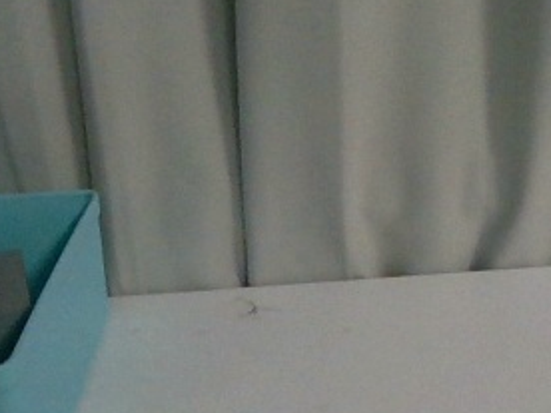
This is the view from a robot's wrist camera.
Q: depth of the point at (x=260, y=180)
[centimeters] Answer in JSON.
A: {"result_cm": 62.7}
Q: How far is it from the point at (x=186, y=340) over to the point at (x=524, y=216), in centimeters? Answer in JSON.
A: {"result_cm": 29.0}
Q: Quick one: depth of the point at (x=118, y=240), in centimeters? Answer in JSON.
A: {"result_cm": 63.5}
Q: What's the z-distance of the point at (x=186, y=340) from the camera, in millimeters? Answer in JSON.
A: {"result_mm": 599}
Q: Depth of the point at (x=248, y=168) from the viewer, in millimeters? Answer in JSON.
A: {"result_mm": 624}
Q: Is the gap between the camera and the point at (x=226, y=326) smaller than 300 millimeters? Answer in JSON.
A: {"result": false}
